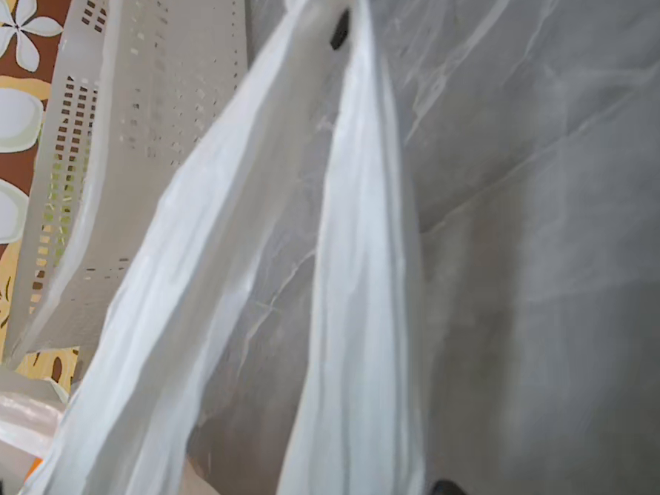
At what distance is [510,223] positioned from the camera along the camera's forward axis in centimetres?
16.3

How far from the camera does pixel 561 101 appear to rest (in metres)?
0.159

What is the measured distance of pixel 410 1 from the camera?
0.712 feet

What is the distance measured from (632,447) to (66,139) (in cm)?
46.5

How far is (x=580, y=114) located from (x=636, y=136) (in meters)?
0.016

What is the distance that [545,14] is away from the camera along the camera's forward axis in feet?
0.553

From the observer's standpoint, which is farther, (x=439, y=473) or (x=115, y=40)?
(x=115, y=40)

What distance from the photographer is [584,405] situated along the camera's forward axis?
140 millimetres

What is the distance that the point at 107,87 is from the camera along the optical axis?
19.7 centimetres

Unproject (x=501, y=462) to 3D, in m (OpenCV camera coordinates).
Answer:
(0.044, 0.054, 0.152)

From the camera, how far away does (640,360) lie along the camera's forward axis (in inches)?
5.25

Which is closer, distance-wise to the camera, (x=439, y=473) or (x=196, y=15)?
(x=439, y=473)

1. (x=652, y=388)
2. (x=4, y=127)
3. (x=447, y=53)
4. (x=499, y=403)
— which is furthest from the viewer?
(x=4, y=127)

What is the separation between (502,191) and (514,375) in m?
0.051

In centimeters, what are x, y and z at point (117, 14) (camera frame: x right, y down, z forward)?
(-10.0, -10.3, 21.5)

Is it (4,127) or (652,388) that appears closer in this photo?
(652,388)

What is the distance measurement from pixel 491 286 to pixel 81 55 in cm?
48.3

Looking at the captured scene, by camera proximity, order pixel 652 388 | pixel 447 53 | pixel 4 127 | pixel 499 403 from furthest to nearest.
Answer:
pixel 4 127 > pixel 447 53 > pixel 499 403 > pixel 652 388

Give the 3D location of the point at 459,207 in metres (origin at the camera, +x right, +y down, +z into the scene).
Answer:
(0.040, -0.013, 0.179)

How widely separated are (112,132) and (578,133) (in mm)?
159

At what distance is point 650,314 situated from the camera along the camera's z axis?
0.133 metres

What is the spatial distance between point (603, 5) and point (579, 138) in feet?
0.115

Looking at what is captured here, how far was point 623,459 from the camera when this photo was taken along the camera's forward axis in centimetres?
13.2
